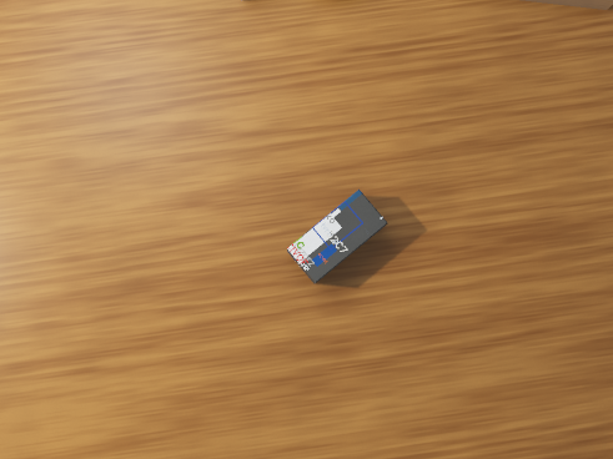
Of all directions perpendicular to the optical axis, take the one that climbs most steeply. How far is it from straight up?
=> about 84 degrees
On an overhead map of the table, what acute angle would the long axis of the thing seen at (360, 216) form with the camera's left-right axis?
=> about 40 degrees
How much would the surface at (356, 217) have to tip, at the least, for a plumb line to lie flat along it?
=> about 90 degrees
